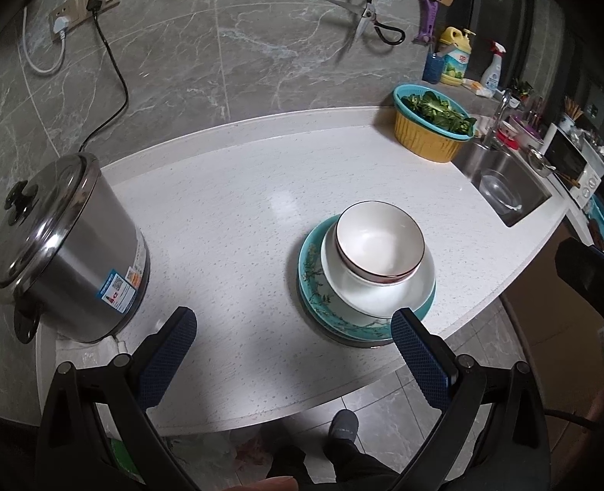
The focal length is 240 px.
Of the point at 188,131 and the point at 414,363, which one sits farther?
the point at 188,131

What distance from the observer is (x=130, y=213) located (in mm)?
393

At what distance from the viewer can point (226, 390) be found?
0.797ft

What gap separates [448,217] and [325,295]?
33.5 cm

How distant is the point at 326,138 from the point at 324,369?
50.6cm

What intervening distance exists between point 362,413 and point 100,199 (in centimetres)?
117.3

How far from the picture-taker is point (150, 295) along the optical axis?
0.996 ft

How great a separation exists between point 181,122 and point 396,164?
1.644 ft

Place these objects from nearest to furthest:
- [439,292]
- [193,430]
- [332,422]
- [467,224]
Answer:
[193,430], [439,292], [467,224], [332,422]

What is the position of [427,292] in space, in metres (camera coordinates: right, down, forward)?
(0.147, 0.055, 0.246)

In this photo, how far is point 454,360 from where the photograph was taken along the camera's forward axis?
6.5 cm

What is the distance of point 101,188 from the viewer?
208 millimetres

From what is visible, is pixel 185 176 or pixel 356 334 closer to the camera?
pixel 356 334

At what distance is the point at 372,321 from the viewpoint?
254 millimetres

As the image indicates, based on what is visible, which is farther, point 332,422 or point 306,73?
point 332,422

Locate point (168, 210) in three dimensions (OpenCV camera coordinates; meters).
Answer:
(-0.255, -0.066, 0.398)

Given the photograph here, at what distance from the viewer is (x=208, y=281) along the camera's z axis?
32.5 cm

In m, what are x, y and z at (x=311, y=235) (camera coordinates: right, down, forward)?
(0.013, -0.014, 0.321)

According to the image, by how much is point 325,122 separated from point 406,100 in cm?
22.6

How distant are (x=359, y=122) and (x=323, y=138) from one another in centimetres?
14.1

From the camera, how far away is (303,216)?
400 mm

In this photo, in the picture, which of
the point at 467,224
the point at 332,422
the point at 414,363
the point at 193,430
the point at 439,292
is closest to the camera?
the point at 414,363

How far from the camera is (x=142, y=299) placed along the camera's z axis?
298mm
